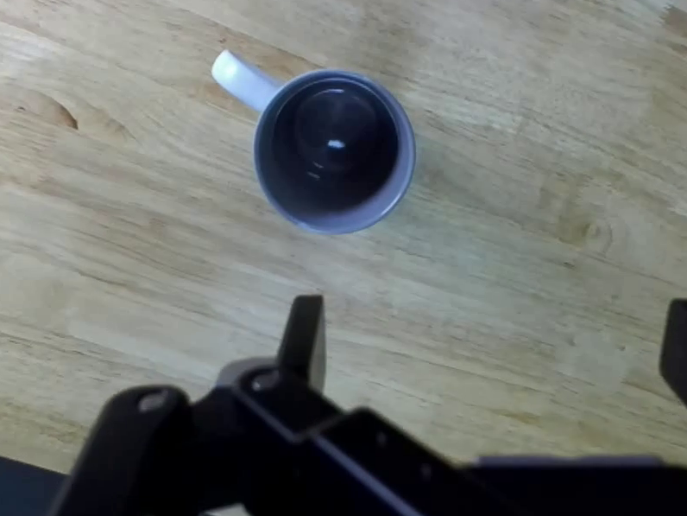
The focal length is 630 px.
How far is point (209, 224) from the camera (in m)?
0.47
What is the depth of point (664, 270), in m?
0.50
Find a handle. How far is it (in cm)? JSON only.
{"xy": [250, 85], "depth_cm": 33.7}
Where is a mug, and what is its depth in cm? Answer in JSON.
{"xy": [335, 156], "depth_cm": 44.8}
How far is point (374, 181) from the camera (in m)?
0.39
